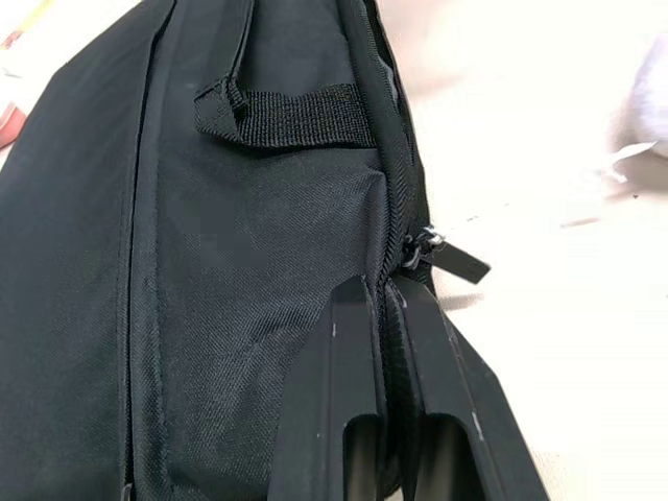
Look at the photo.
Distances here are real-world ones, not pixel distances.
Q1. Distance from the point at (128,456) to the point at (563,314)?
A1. about 12.7 centimetres

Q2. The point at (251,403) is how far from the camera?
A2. about 9.6 centimetres

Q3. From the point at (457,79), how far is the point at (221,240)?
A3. about 12.7 centimetres

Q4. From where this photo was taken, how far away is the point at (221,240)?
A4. about 12.8 centimetres

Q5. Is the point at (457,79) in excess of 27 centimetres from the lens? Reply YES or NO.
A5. NO

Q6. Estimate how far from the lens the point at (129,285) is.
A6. about 13.4 centimetres

